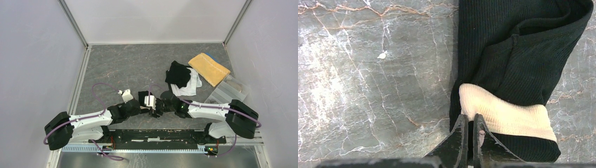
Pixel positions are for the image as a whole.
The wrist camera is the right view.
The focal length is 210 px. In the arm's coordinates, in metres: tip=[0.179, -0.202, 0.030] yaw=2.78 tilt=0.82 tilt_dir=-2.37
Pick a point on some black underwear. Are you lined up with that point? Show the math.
Black underwear: at (518, 48)
Going straight down, the gripper lands at: (459, 112)
Error right in the image ≈ 0.035 m
Error up in the image ≈ 0.049 m
Image right, in the arm's axes = (cos(yaw), sin(yaw)) = (cos(2.78), sin(2.78)) = (-0.935, 0.354)
Image up, in the arm's axes = (-sin(yaw), cos(yaw)) = (-0.354, -0.935)
Move = error right * image right + error up * image up = 0.035 * (-0.935, 0.354) + 0.049 * (-0.354, -0.935) = (-0.050, -0.033) m
Target = tip + move = (0.179, -0.202) + (-0.050, -0.033) = (0.129, -0.235) m
Length of the move = sqrt((-0.050)^2 + (-0.033)^2) = 0.060 m
Lined up (within 0.02 m)? 0.060 >= 0.02, so no
